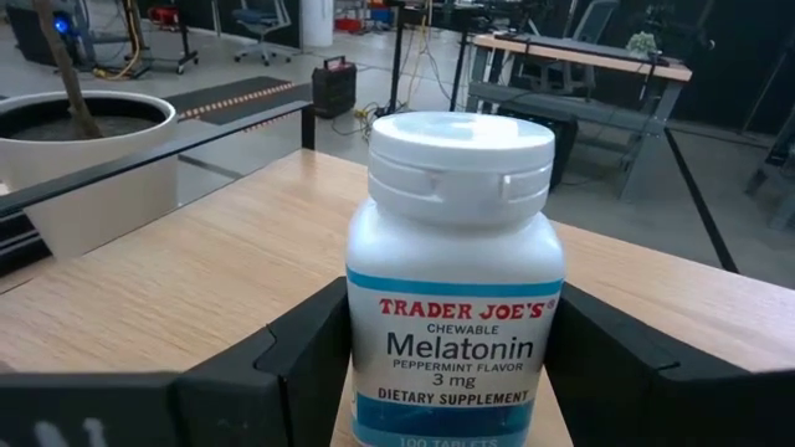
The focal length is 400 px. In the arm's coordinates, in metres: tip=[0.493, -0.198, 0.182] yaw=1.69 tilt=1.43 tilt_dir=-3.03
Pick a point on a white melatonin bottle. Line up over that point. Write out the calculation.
White melatonin bottle: pixel (454, 273)
Going straight down, the gripper lands at: (441, 294)
Error right in the image ≈ -0.001 m
Error up in the image ≈ -0.019 m, after correcting for the viewing angle (in raw pixels, the point is above the landing spot)
Image right, in the arm's axes = (cos(yaw), sin(yaw)) = (cos(1.69), sin(1.69)) = (-0.119, 0.993)
Image up, in the arm's axes = (-sin(yaw), cos(yaw)) = (-0.993, -0.119)
Move = error right × image right + error up × image up = -0.001 × (-0.119, 0.993) + (-0.019) × (-0.993, -0.119) = (0.019, 0.001) m
Goal = tip + move = (0.493, -0.198) + (0.019, 0.001) = (0.512, -0.197) m
Length of the move = √(0.019² + 0.001²) = 0.019 m
Lined up to begin with (within 0.02 m)? 0.019 < 0.02, so yes
